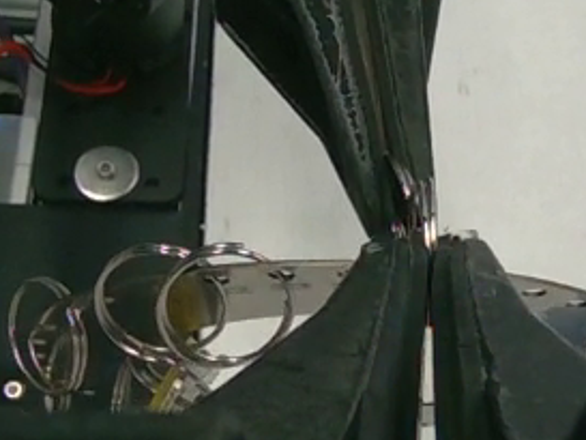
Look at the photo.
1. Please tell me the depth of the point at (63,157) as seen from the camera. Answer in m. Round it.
0.47 m
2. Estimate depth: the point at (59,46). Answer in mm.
484 mm
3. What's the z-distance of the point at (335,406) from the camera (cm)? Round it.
8 cm
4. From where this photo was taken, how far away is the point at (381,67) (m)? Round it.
0.16 m
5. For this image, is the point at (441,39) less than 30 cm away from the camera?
No
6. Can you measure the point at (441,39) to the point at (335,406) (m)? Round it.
0.47 m
